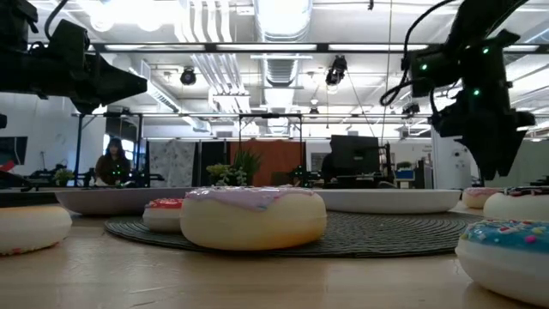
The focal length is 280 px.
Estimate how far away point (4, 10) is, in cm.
37.5
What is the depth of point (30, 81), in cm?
38.0
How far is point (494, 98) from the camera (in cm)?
41.1
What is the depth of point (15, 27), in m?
0.384
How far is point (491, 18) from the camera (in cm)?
41.3
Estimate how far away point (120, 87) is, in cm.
43.1
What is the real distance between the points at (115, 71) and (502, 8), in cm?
58.4
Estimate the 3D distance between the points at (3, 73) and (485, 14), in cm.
67.5
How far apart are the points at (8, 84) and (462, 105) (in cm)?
66.1
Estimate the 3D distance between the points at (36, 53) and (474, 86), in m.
0.636
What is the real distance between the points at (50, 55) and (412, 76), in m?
0.544
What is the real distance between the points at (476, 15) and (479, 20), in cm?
0.9
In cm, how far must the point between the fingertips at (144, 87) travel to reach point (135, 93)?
1.8
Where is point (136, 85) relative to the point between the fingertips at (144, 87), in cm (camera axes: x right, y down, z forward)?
-0.3, 0.2, -2.0
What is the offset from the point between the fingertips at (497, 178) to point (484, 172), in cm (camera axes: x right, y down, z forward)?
-2.9, -1.0, -1.2
